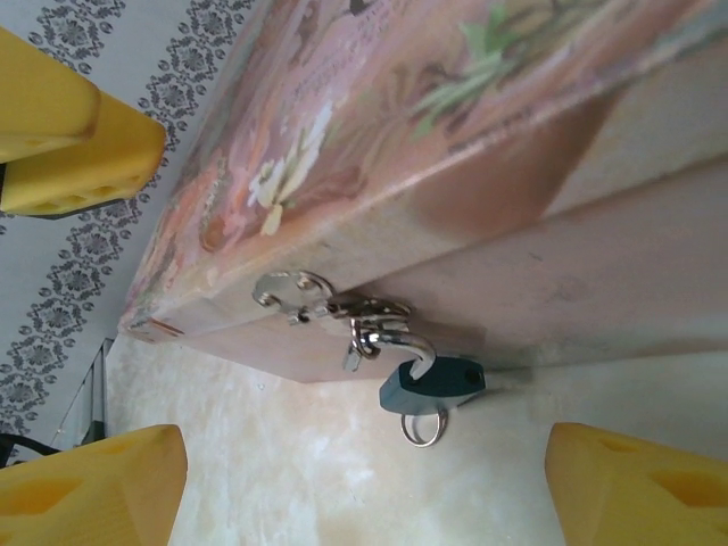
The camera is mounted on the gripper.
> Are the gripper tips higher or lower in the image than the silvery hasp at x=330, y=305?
lower
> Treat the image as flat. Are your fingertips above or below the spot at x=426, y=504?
above
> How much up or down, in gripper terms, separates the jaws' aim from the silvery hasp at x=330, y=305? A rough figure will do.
27 millimeters up
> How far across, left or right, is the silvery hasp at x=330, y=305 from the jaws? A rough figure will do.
8 millimeters left
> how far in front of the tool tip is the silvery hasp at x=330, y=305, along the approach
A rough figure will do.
roughly 12 millimeters
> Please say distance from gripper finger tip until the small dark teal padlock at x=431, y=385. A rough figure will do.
roughly 34 millimeters
